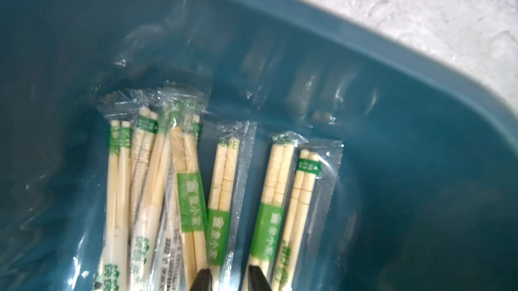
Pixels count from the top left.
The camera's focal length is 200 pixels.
- How far forward of the tool tip is the paired disposable chopsticks seen at (274, 195), along the tool axis? (Unit: m) No need to be exact. Reply in plain English.
- It's 0.02 metres.
- How far to the side of the end effector does the paired disposable chopsticks seen at (274, 195) lie? (Unit: m) No need to be exact. Reply in plain English.
- Close to 0.02 metres to the right.
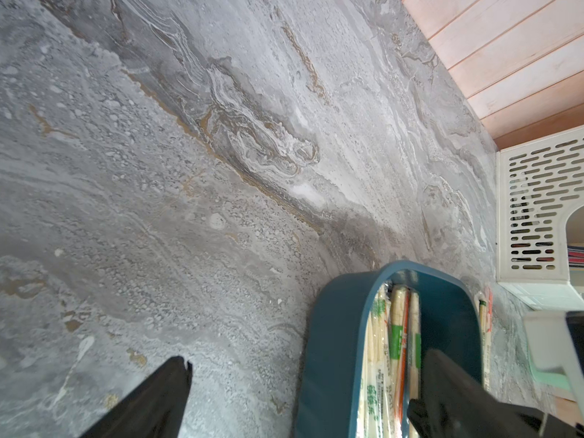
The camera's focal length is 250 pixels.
- How far forward of the tool tip is the box seen at (332, 341), along the tool axis? (Unit: m) No need to be exact. Reply in plain English.
- It's 0.04 metres.
- How far to the side of the end effector does the chopsticks seen at (397, 333) lie? (Unit: m) No need to be exact. Reply in plain English.
- Close to 0.08 metres to the right.
